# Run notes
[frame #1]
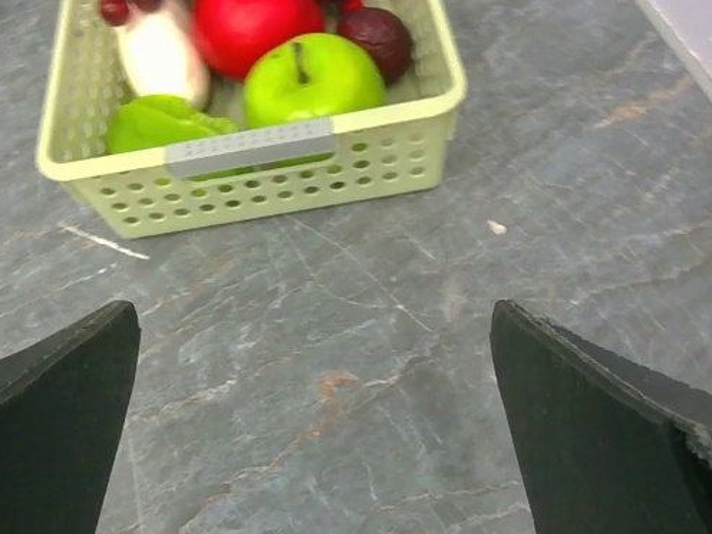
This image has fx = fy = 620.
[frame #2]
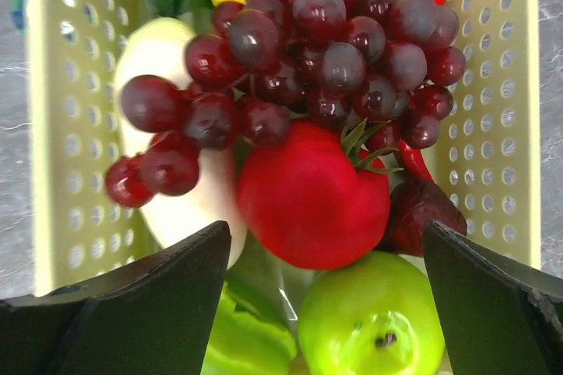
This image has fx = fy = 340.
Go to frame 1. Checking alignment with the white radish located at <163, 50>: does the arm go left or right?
left
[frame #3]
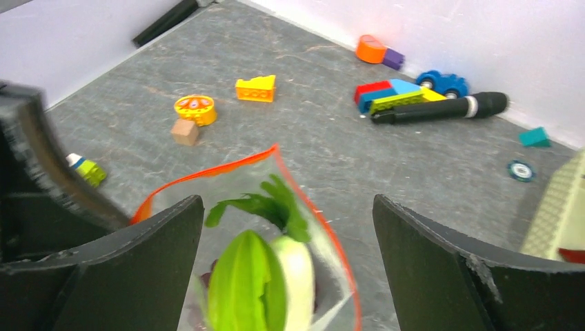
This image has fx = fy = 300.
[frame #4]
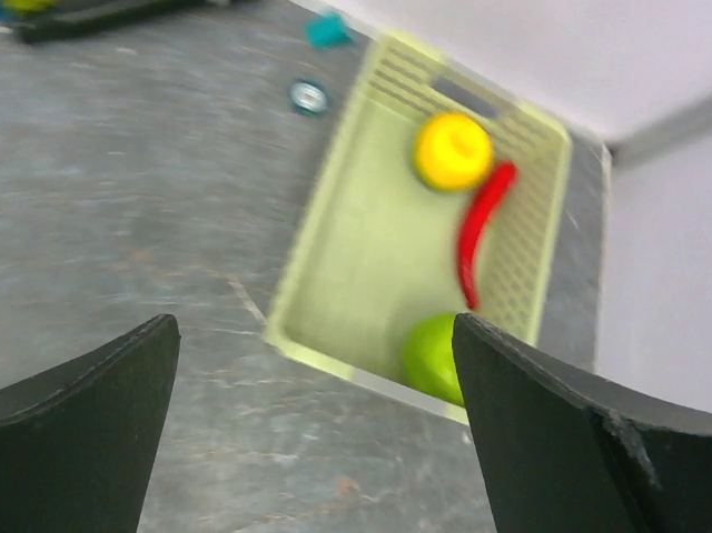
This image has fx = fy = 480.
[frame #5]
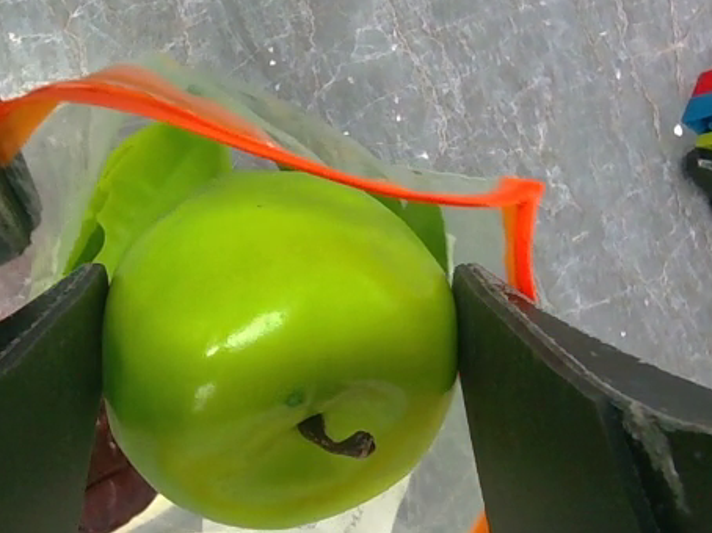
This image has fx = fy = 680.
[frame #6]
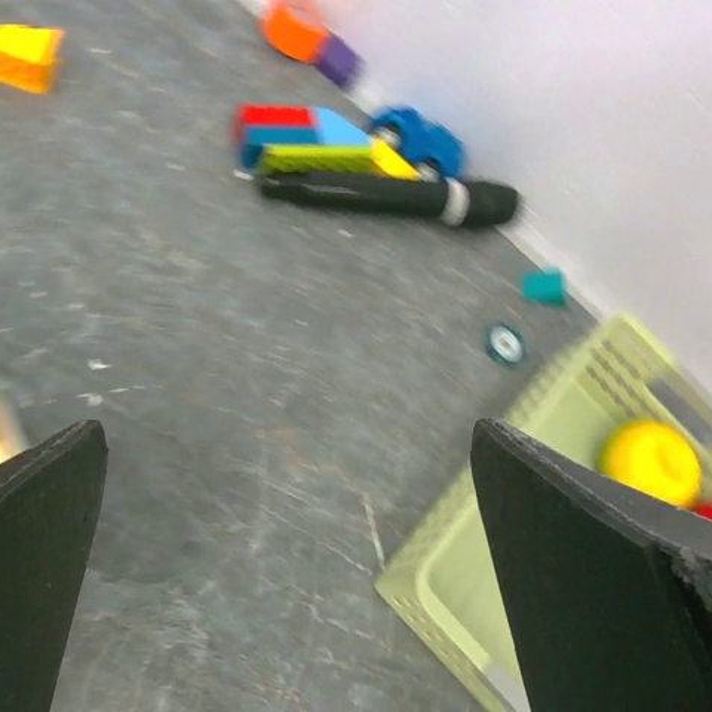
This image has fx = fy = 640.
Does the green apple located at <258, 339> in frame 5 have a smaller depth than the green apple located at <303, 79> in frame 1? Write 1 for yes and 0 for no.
1
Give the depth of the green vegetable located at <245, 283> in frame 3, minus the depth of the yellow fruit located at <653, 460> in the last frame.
-10.5 inches
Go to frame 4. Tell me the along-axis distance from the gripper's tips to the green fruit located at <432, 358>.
4.1 inches
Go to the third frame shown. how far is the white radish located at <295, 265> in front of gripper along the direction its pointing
0.8 inches
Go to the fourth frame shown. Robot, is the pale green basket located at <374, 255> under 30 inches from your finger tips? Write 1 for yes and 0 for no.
1
